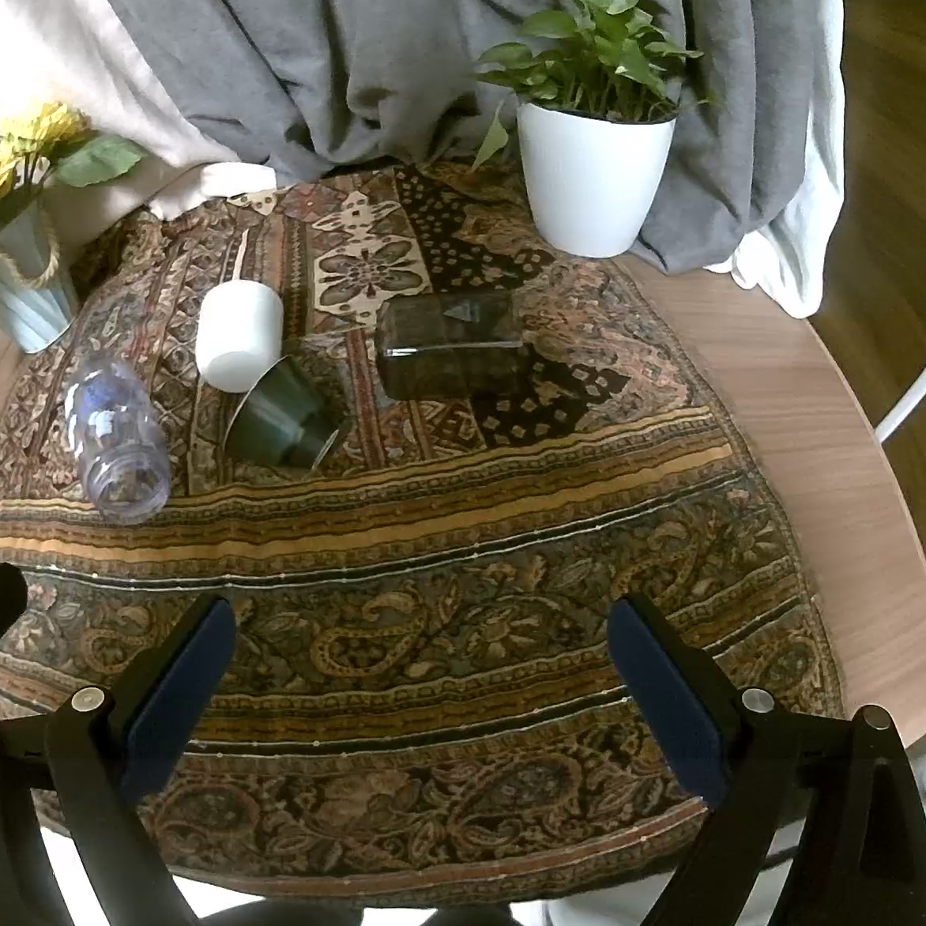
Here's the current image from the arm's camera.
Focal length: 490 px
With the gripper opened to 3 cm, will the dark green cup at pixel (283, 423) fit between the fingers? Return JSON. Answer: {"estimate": false}
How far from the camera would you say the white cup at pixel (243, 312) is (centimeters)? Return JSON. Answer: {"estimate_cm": 32}
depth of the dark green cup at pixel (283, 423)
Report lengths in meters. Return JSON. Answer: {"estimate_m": 0.28}
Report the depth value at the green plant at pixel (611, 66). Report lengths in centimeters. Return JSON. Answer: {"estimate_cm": 27}
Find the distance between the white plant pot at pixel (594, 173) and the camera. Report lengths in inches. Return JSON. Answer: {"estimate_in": 13}
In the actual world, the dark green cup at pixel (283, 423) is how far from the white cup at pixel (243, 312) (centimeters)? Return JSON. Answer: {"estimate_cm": 10}
